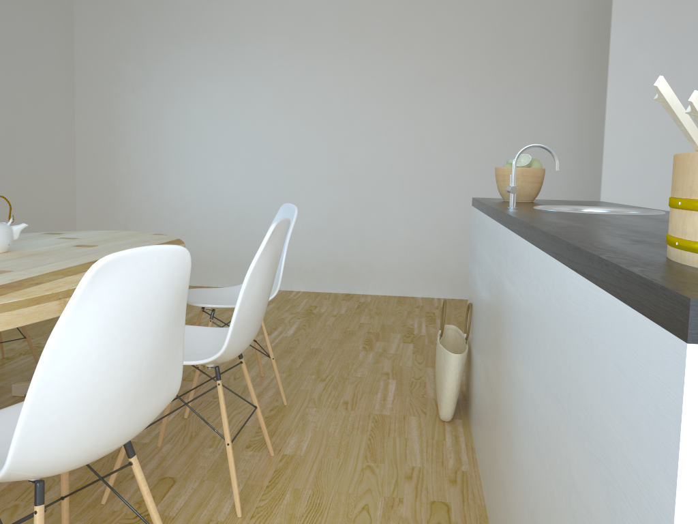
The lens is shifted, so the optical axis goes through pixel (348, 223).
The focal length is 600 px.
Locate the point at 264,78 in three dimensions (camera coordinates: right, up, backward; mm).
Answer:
(-735, 1256, -5227)

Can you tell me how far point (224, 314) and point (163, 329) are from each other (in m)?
3.20

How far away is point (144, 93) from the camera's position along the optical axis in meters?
5.37

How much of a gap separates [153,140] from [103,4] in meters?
1.28

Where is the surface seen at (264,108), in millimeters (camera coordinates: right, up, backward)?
(-738, 1006, -5249)

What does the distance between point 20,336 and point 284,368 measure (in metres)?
1.76

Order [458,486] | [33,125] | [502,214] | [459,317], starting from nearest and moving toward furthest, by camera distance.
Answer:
[502,214] → [458,486] → [459,317] → [33,125]

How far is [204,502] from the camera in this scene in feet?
6.28

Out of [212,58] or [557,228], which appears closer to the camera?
[557,228]

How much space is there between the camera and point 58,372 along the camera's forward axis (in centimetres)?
108

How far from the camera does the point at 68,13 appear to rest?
5311 mm

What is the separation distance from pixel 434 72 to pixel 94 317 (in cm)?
437

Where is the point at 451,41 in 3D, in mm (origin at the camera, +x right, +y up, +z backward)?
(852, 1515, -5008)

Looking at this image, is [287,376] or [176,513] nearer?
[176,513]

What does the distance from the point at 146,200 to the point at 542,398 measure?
16.0ft

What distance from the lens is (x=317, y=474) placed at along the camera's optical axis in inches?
83.0

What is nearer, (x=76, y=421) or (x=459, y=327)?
(x=76, y=421)

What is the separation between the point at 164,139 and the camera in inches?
212

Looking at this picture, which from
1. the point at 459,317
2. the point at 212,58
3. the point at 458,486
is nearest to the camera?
the point at 458,486

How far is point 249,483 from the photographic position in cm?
204

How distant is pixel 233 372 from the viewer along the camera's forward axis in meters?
3.14

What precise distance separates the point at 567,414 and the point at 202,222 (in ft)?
15.7

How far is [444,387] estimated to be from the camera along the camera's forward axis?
2524 mm
